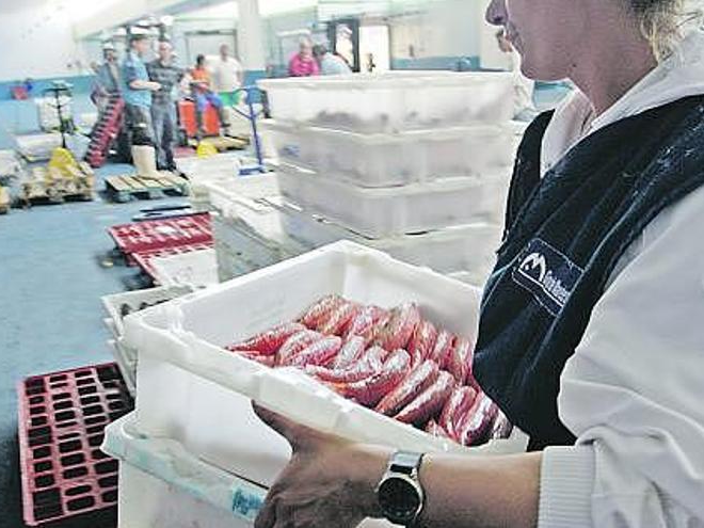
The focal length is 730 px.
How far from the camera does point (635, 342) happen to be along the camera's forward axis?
668 mm

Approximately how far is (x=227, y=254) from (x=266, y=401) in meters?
1.98

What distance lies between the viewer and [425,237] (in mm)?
2222

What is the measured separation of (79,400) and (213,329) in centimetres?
127

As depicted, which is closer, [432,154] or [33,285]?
[432,154]

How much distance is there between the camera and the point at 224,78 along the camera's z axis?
1138 cm

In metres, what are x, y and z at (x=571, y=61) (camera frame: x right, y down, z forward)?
(0.26, -0.24, 0.87)

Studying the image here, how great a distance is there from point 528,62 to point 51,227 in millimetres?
5604

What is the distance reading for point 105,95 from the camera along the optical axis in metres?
9.45

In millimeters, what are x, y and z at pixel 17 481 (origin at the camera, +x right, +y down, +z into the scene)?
(-1035, 673, 2240)

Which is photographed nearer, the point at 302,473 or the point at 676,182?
the point at 676,182

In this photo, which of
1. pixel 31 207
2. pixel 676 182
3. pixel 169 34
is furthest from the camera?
pixel 169 34

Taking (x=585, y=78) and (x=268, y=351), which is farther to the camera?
(x=268, y=351)

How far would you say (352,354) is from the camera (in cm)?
143

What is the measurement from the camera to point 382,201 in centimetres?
215

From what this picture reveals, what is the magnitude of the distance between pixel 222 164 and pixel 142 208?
1469 millimetres

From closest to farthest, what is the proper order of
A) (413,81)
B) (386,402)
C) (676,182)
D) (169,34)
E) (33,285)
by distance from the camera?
(676,182) → (386,402) → (413,81) → (33,285) → (169,34)

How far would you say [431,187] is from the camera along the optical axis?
86.5 inches

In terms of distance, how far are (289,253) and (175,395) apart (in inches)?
50.7

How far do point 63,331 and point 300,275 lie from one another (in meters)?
2.30

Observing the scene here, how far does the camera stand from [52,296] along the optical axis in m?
4.09

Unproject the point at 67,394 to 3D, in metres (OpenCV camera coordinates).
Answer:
(-0.99, 0.45, 2.52)

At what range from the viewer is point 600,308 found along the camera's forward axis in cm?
70
